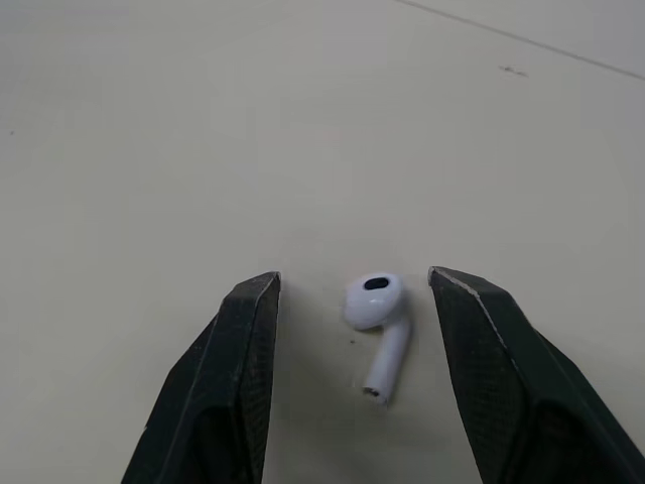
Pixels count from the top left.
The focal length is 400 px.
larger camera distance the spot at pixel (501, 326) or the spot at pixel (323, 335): The spot at pixel (323, 335)
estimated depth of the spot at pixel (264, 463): 3.0 inches
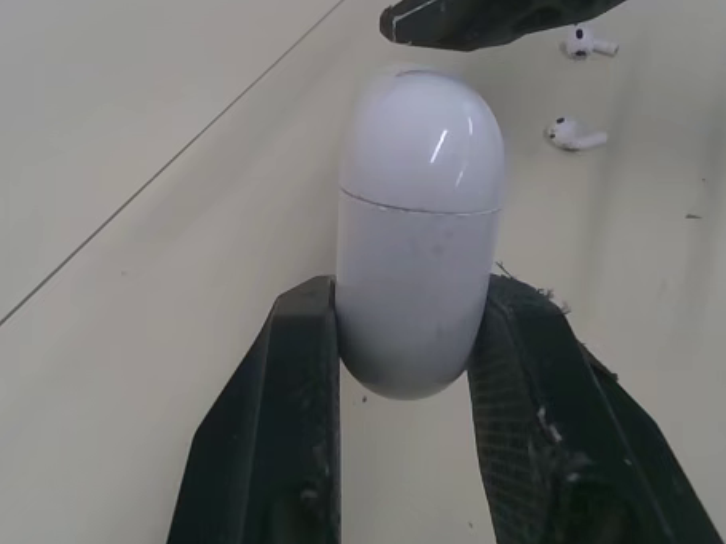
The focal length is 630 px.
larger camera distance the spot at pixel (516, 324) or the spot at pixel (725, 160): The spot at pixel (725, 160)
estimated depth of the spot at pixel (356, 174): 3.1 inches
